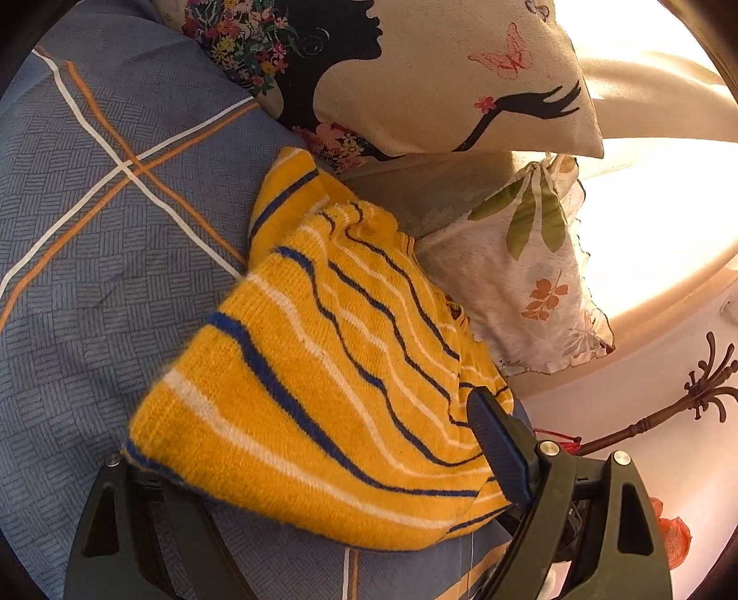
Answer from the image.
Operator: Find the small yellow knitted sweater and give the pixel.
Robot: (323, 369)
